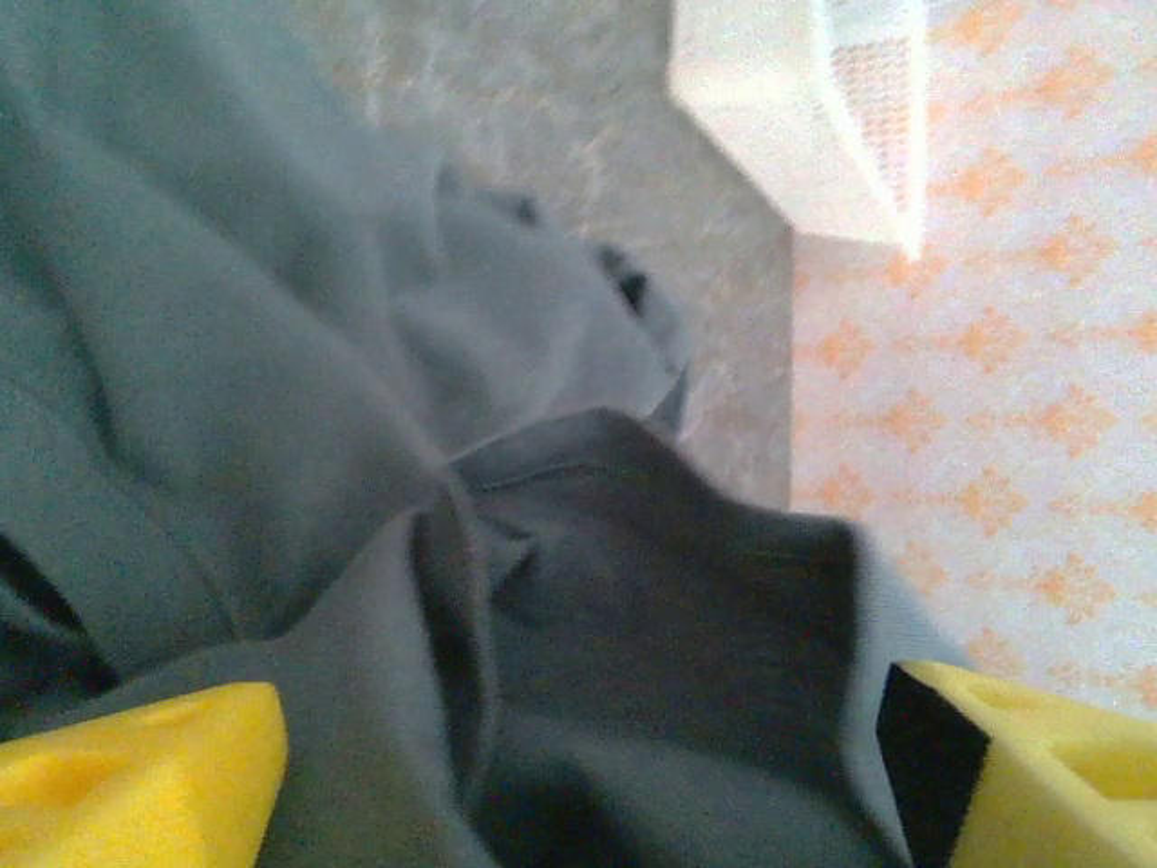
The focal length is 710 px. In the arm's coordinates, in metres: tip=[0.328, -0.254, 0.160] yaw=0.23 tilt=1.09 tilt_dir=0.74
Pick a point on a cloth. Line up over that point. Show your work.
Cloth: pixel (338, 420)
Where the gripper would land: (363, 652)
Error right in the image ≈ 0.040 m (measured parallel to the ground, though from here the point appears left of the landing spot)
Error up in the image ≈ 0.040 m
Image right, in the arm's axes = (cos(yaw), sin(yaw)) = (cos(0.23), sin(0.23)) = (0.974, 0.228)
Image up, in the arm's axes = (-sin(yaw), cos(yaw)) = (-0.228, 0.974)
Move = error right · image right + error up · image up = 0.040 · (0.974, 0.228) + 0.040 · (-0.228, 0.974) = (0.030, 0.048) m
Target = tip + move = (0.328, -0.254) + (0.030, 0.048) = (0.358, -0.206) m
Length of the move = √(0.030² + 0.048²) = 0.057 m
Lined up to begin with (within 0.02 m)? 0.057 ≥ 0.02, so no
